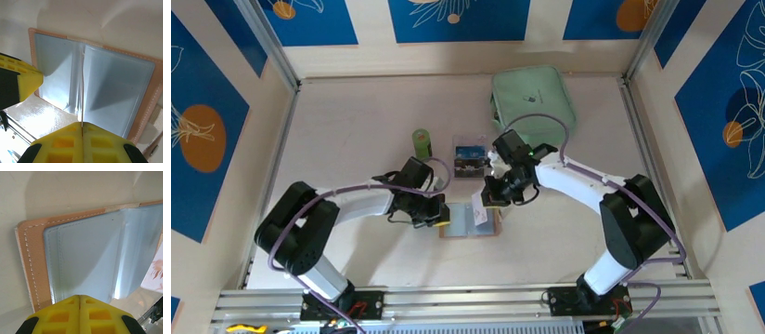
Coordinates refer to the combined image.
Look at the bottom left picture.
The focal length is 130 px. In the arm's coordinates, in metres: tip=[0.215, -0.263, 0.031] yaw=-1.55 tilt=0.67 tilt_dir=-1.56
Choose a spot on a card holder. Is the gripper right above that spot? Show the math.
Card holder: at (84, 259)
Spot straight below the gripper: (72, 294)
Error right in the picture ≈ 0.011 m
Error up in the picture ≈ 0.026 m
Picture right, in the arm's axes = (cos(yaw), sin(yaw)) = (cos(-1.55), sin(-1.55)) = (0.021, -1.000)
Picture up, in the arm's axes = (-sin(yaw), cos(yaw)) = (1.000, 0.021)
Move = error right × picture right + error up × picture up = 0.011 × (0.021, -1.000) + 0.026 × (1.000, 0.021) = (0.026, -0.010) m
New position = tip + move = (0.215, -0.263) + (0.026, -0.010) = (0.241, -0.273) m
Distance to move = √(0.026² + (-0.010)²) = 0.028 m
Lined up (within 0.02 m)? 0.028 ≥ 0.02, so no
